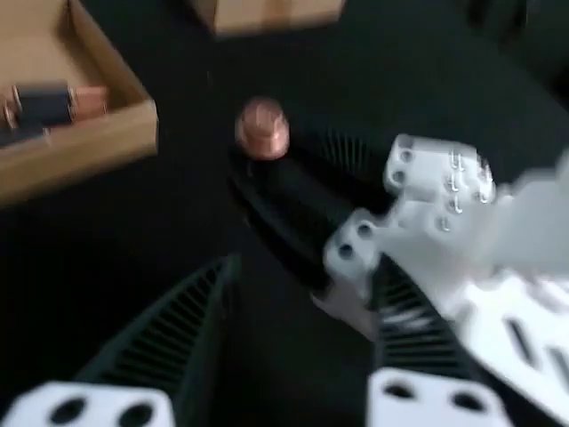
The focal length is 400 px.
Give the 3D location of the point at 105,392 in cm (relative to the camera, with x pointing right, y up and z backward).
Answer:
(-3.0, -3.2, -7.1)

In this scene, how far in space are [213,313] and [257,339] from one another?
6.13 inches

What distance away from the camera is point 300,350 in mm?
252

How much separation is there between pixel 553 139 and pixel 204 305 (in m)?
0.419

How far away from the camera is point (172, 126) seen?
30.2 cm

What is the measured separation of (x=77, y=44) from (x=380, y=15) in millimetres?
290

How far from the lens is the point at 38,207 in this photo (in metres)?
0.255

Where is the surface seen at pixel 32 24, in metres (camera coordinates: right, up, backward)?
(-0.185, 0.140, -0.307)

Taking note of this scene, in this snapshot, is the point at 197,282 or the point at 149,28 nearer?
the point at 197,282

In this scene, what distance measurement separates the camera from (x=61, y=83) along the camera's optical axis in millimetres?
297

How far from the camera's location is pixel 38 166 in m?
0.251

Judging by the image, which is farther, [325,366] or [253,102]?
[253,102]

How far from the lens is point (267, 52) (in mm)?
357

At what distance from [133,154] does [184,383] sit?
0.230m

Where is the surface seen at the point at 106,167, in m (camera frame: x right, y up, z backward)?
(-0.116, 0.028, -0.277)

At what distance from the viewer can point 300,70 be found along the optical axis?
1.172 ft

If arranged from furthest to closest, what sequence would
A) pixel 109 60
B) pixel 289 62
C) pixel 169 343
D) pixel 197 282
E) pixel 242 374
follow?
pixel 289 62 → pixel 109 60 → pixel 242 374 → pixel 197 282 → pixel 169 343

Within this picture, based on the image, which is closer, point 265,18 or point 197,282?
point 197,282

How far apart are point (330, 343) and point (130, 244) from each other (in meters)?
0.142

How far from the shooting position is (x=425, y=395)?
0.251ft

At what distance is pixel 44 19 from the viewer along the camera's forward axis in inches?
12.17

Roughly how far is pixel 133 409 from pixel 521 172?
0.388 metres

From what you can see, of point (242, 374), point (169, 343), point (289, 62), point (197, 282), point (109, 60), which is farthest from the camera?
point (289, 62)
